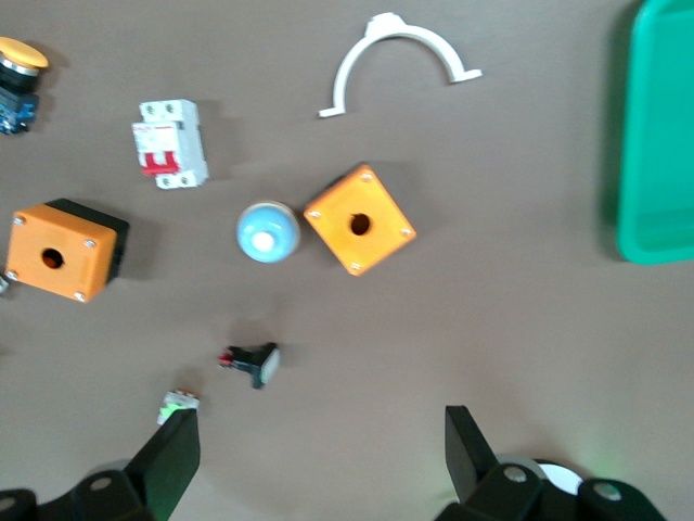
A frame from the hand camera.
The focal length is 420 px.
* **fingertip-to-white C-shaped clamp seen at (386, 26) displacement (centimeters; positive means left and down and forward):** (-4.6, -24.5, +23.9)
